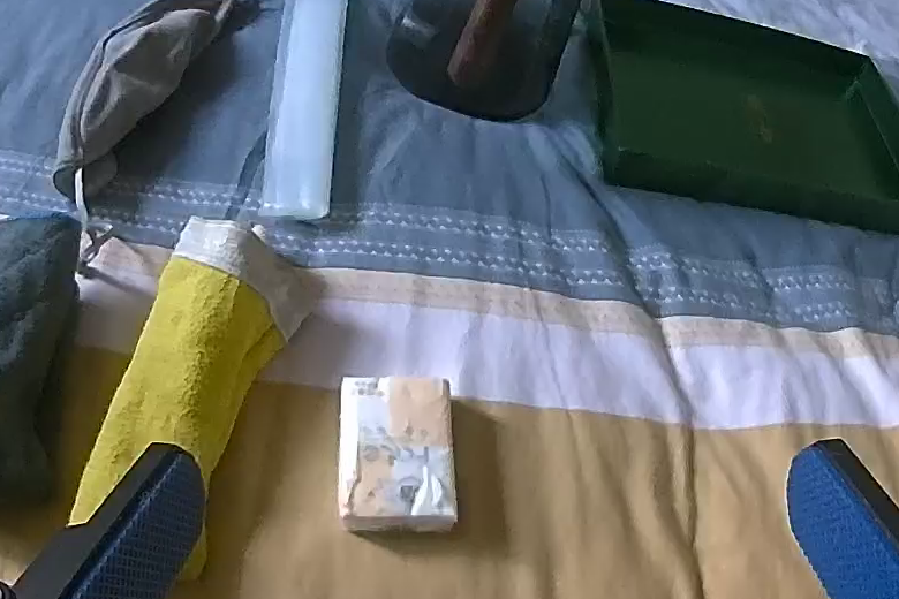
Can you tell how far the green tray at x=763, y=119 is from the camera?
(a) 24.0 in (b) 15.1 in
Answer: a
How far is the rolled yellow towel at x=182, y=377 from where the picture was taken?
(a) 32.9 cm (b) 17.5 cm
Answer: a
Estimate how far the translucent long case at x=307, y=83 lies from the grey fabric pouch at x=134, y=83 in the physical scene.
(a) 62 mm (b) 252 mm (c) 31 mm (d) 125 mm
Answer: d
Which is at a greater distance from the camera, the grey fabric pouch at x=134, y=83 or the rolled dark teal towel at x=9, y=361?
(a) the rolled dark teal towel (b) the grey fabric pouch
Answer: b
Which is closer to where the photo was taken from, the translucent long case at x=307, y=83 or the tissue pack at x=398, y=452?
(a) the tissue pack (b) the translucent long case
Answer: a
